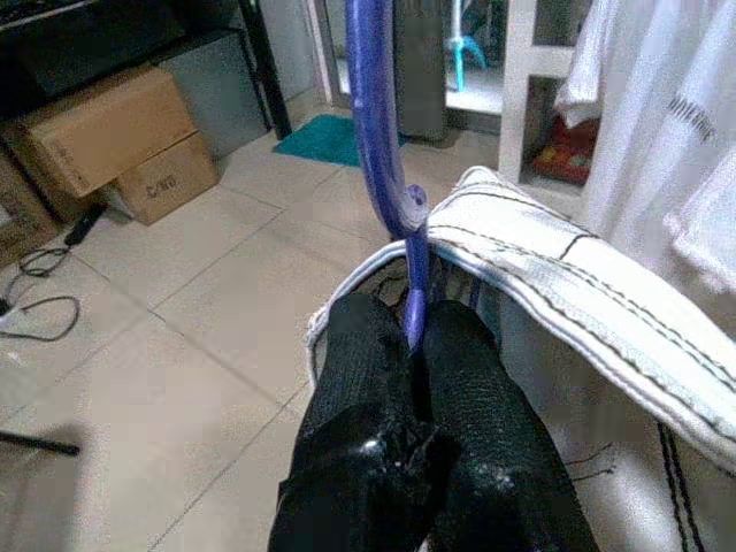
measured depth of the spot at (x=110, y=474):
89.6 cm
the spot at (x=467, y=370) or the spot at (x=224, y=535) farther away:
The spot at (x=224, y=535)
farther item, the spot at (x=33, y=522) vs the spot at (x=473, y=312):
The spot at (x=33, y=522)
distance to the spot at (x=538, y=150) minus distance to the spot at (x=152, y=492):
38.1 cm
